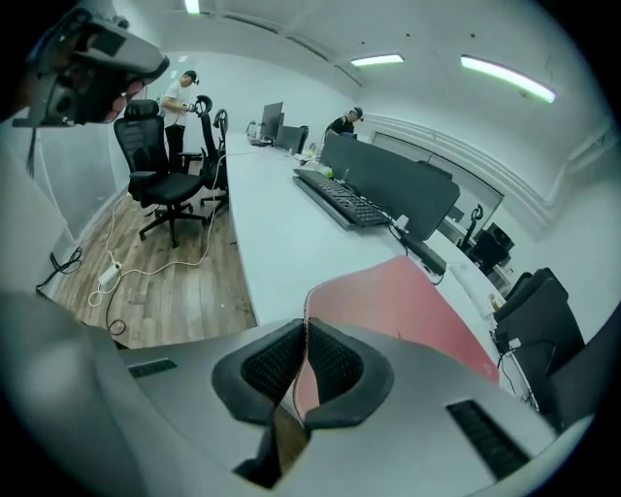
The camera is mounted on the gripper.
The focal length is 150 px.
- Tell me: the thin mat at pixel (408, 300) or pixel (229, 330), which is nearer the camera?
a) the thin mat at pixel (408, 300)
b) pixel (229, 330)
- a
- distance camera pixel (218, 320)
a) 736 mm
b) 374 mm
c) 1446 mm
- a
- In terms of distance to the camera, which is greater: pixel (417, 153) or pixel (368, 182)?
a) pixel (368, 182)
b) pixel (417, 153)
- b
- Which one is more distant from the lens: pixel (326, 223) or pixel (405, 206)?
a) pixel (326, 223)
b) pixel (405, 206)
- b
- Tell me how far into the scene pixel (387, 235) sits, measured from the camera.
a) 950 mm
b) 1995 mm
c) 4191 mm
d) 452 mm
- d
